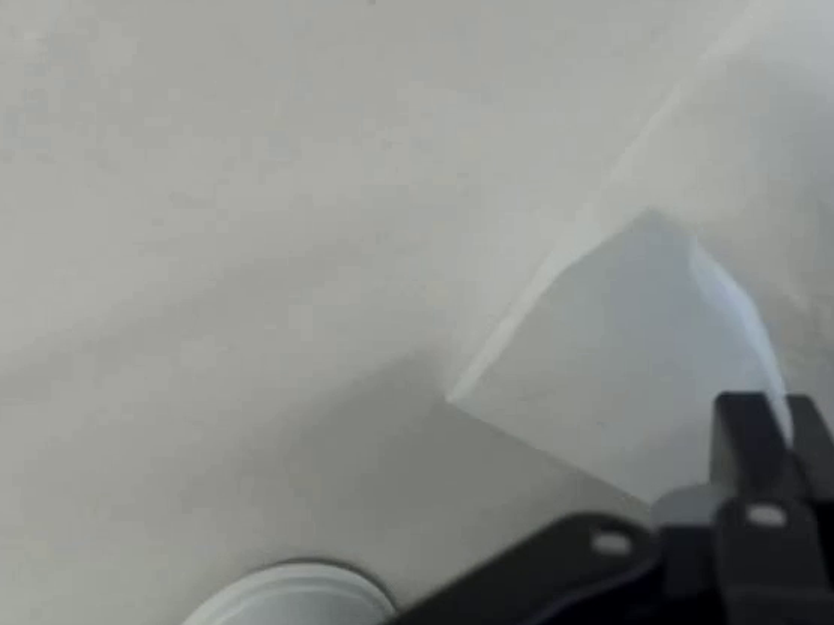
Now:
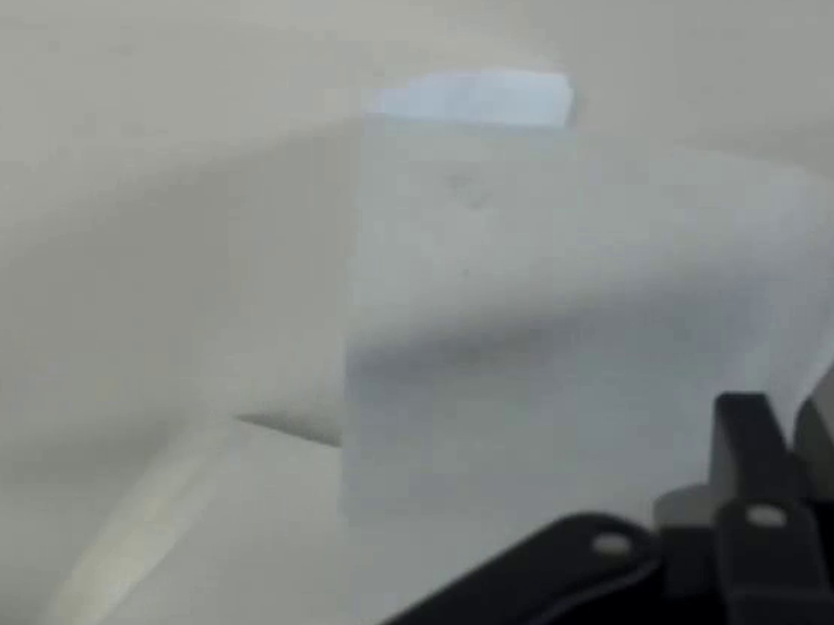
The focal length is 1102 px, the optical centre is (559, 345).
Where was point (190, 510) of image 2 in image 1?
out of view
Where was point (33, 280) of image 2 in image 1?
hidden
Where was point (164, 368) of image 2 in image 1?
hidden
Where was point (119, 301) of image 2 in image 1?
hidden
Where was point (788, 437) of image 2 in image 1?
on the gripper
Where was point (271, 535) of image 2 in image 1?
out of view
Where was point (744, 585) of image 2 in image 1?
on the gripper
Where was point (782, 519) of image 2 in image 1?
on the gripper
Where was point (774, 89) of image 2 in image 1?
out of view
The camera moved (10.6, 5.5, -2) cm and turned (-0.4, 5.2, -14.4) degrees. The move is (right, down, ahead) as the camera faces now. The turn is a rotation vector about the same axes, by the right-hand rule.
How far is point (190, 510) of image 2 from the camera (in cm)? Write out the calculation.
Match in image 1: out of view, so can't triangulate
Depth by eye ≈ 31.3 cm
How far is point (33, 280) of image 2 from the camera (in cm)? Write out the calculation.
Match in image 1: hidden, so can't triangulate
Depth by eye ≈ 27.5 cm
